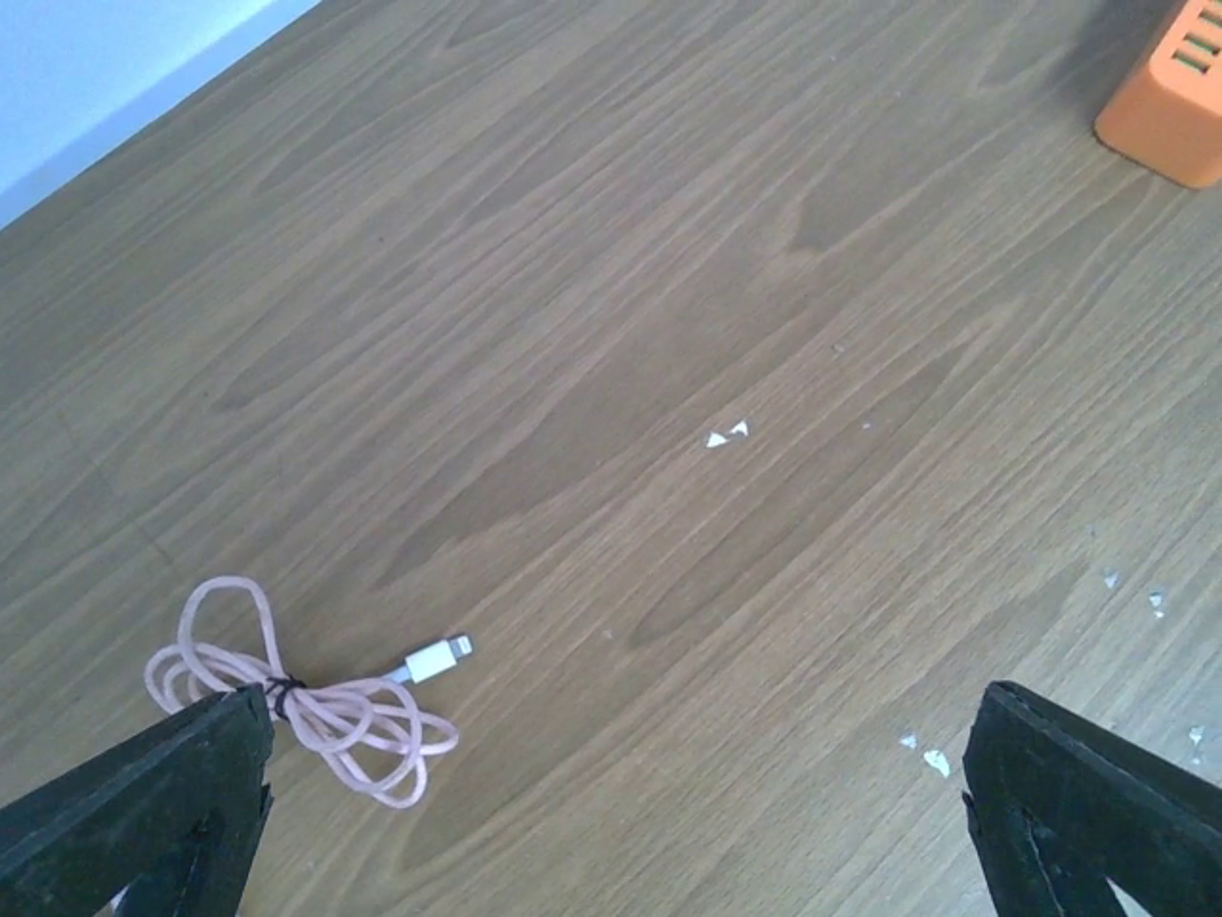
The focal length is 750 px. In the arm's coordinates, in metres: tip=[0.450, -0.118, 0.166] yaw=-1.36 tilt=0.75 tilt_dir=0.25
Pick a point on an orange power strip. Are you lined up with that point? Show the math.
Orange power strip: at (1159, 119)
Spot straight below the gripper: (633, 714)
Offset right in the picture ≈ 0.195 m
Offset up in the picture ≈ 0.202 m
Picture right, in the arm's axes = (cos(yaw), sin(yaw)) = (cos(-1.36), sin(-1.36)) = (0.209, -0.978)
Picture up, in the arm's axes = (-sin(yaw), cos(yaw)) = (0.978, 0.209)
Move = offset right × picture right + offset up × picture up = 0.195 × (0.209, -0.978) + 0.202 × (0.978, 0.209) = (0.238, -0.148) m
New position = tip + move = (0.450, -0.118) + (0.238, -0.148) = (0.688, -0.266) m
Distance to move = √(0.238² + (-0.148)²) = 0.280 m
Lined up (within 0.02 m)? 0.280 ≥ 0.02, so no
